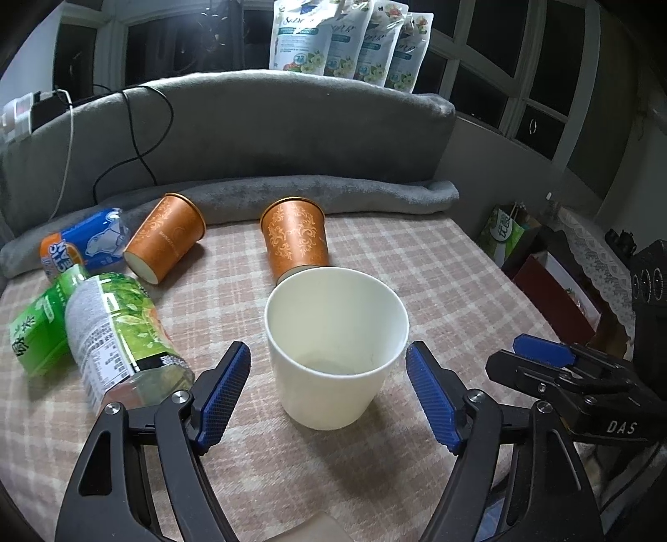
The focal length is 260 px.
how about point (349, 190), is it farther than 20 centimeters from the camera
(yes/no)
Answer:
Yes
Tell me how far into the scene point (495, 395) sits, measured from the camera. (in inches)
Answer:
7.9 inches
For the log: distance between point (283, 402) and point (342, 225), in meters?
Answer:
0.267 meters
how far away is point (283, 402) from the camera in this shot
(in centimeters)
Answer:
16.2 centimeters
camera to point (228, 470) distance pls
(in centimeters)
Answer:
13.2 centimeters
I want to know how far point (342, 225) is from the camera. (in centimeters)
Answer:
36.7 centimeters
